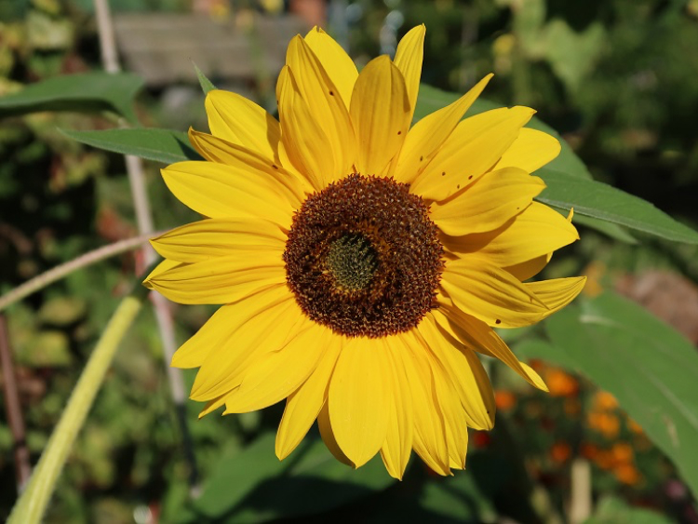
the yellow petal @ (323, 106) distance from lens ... 37 centimetres
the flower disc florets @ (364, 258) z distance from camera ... 43 centimetres
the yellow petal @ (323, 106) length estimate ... 5 centimetres
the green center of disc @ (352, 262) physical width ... 2 centimetres
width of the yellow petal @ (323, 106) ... 2 centimetres
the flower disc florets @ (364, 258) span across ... 6 centimetres
